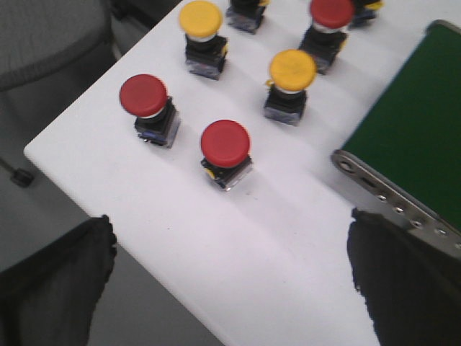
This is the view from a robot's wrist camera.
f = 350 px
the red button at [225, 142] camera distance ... 26.5 centimetres
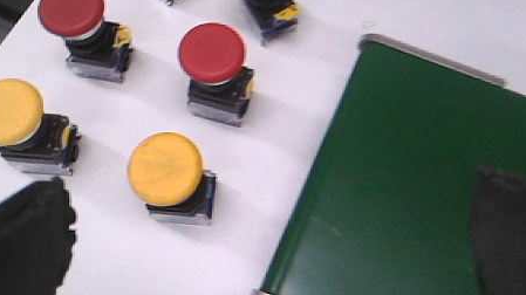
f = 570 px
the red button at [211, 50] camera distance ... 31.9 centimetres
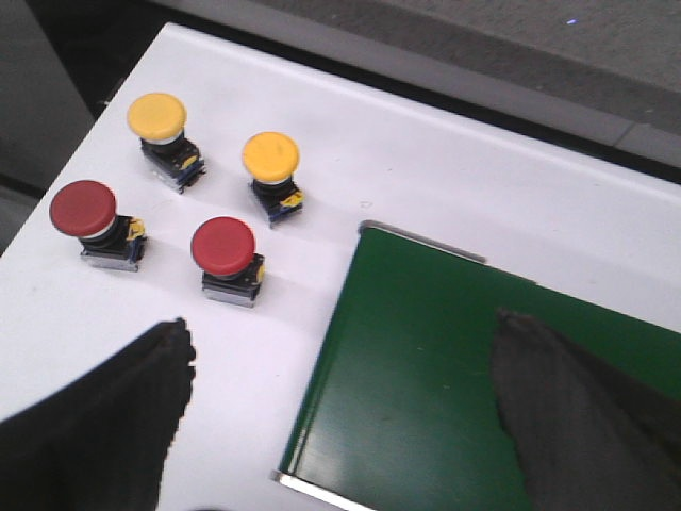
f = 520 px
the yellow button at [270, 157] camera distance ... 34.0 centimetres
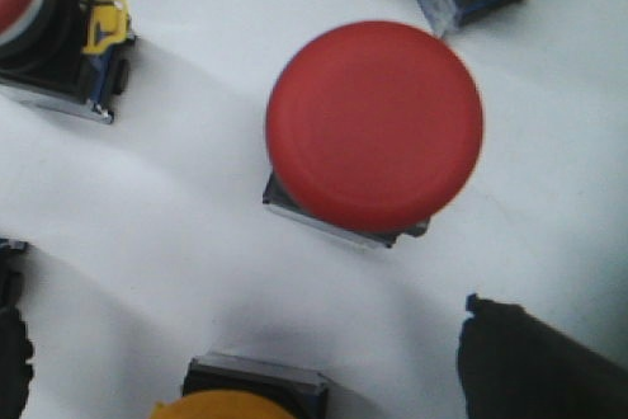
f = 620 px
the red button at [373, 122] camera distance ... 10.9 centimetres
